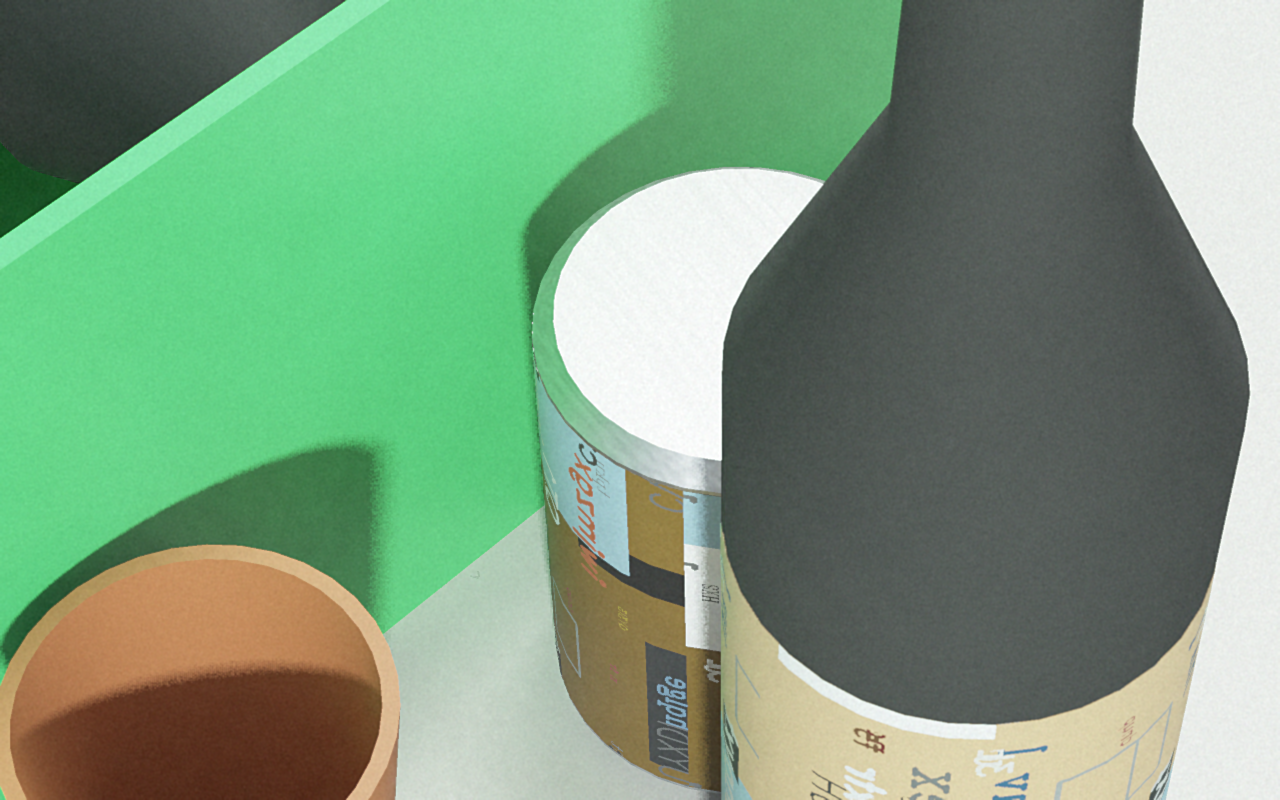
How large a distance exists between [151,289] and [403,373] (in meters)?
0.08

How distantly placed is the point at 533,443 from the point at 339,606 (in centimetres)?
11.5

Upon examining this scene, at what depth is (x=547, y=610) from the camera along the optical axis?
662mm

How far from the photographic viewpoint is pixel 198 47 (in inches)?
25.26

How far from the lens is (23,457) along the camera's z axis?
532 millimetres

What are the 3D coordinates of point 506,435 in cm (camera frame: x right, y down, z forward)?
(-2.7, 0.7, 64.8)

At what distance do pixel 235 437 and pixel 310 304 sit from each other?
2.9 centimetres

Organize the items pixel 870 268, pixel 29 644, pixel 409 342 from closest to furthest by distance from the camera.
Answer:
1. pixel 870 268
2. pixel 29 644
3. pixel 409 342

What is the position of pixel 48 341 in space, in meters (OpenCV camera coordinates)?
(-0.095, -0.009, 0.519)

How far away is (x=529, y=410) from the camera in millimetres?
649

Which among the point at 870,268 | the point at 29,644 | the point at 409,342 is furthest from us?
the point at 409,342

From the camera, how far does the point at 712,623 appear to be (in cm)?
58.2

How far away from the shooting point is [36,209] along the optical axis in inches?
28.60

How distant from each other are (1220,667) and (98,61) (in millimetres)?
256

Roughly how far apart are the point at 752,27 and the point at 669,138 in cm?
2.7

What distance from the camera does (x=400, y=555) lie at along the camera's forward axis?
2.117 ft

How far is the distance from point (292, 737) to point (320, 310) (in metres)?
0.08

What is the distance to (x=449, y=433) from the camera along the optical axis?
631 mm

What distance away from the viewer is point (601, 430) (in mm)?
555

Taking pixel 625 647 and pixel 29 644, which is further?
pixel 625 647

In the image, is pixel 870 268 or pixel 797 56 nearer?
pixel 870 268

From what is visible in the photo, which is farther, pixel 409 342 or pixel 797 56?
pixel 797 56

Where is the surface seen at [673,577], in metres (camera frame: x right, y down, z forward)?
(0.006, 0.032, 0.573)
